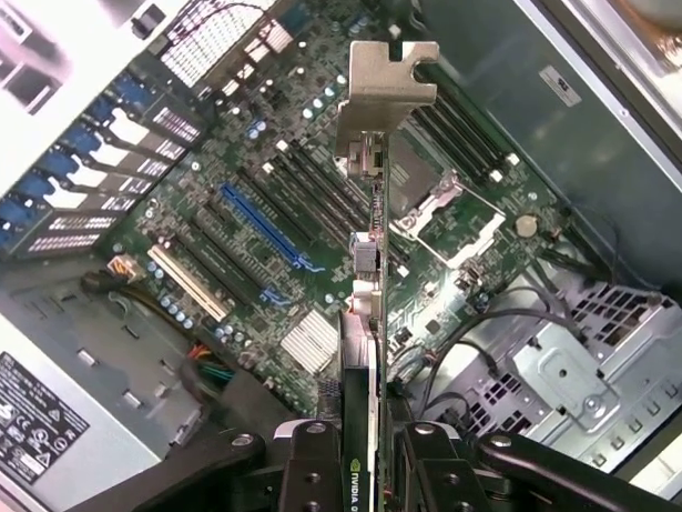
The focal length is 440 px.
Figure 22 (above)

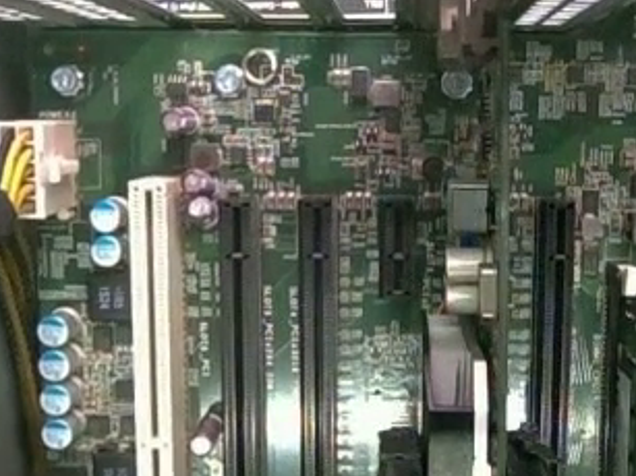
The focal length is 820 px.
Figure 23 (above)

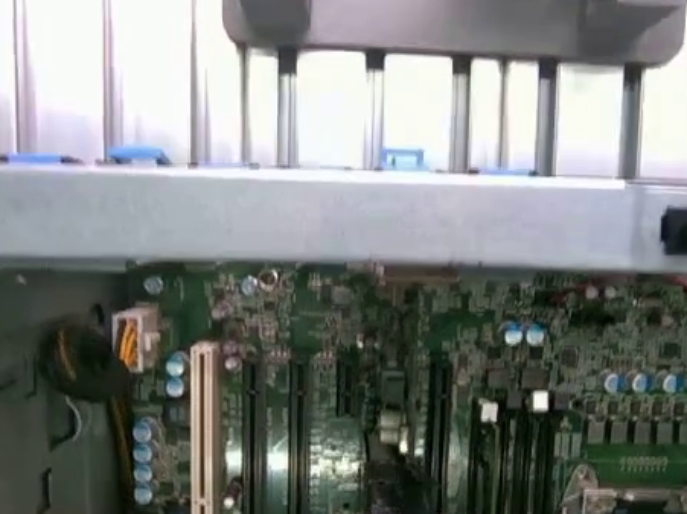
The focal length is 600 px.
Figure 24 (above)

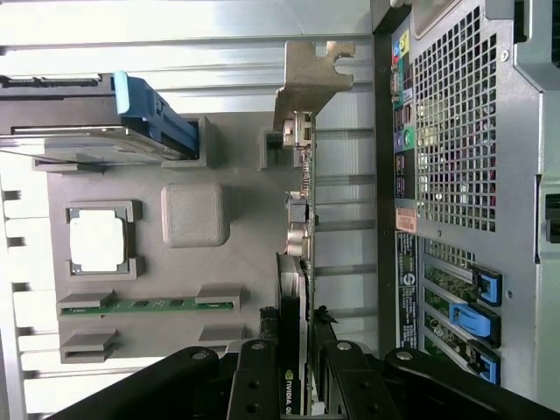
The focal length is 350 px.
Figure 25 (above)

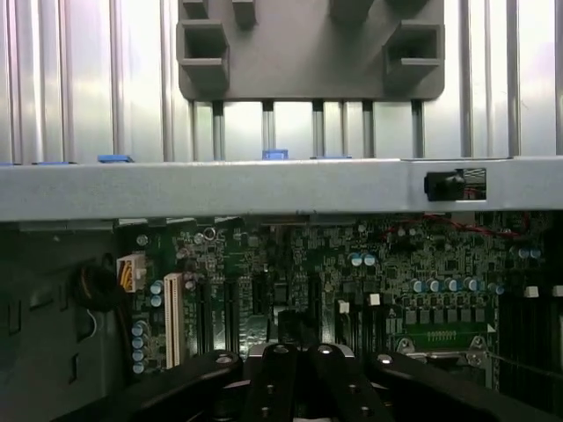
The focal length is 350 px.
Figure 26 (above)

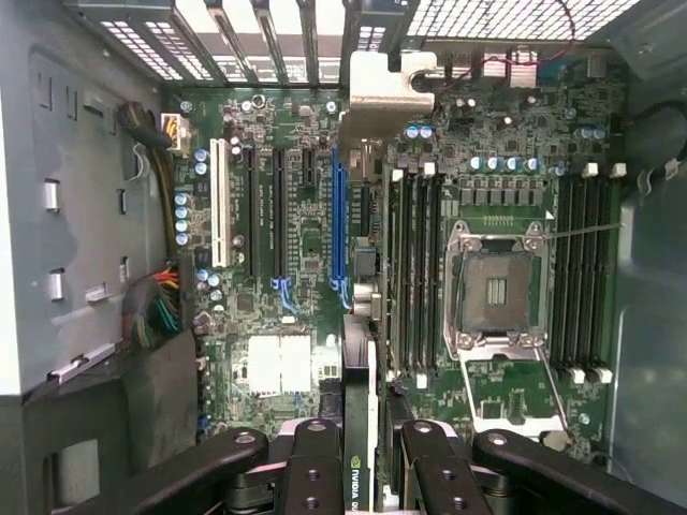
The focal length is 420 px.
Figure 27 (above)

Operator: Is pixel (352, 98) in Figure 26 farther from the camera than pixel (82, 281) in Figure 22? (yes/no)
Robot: no
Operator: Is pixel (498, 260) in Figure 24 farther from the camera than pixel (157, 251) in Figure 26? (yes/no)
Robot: no
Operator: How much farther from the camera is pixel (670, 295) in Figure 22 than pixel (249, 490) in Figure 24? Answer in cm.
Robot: 8.6 cm
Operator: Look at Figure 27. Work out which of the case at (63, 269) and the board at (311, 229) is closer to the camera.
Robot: the case
